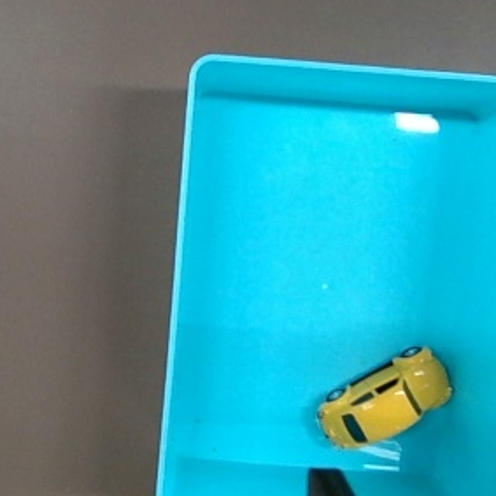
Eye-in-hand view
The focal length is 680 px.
Suppose the planner flips the frame vertically. Which side, right or left, holds the yellow beetle car?
(a) right
(b) left
Answer: (a) right
In a vertically flipped version of this photo, is the turquoise bin located at 367,207 on the left or right?
(a) left
(b) right
Answer: (b) right
